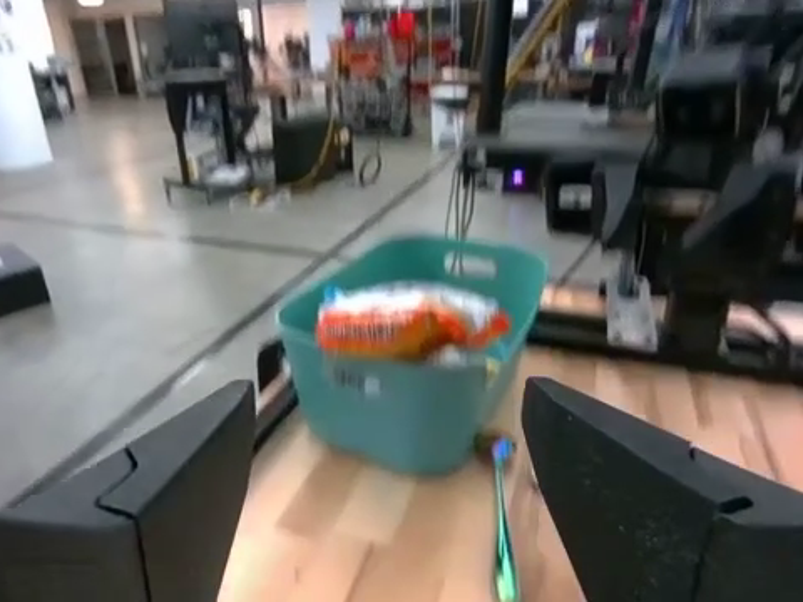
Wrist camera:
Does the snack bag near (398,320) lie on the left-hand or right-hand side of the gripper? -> right
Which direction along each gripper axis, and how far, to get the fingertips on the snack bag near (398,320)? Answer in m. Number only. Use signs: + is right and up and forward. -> [0.03, -0.08, 0.24]
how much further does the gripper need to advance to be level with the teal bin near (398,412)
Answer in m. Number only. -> 0.26
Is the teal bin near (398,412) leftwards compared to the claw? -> no
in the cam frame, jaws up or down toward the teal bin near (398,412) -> down
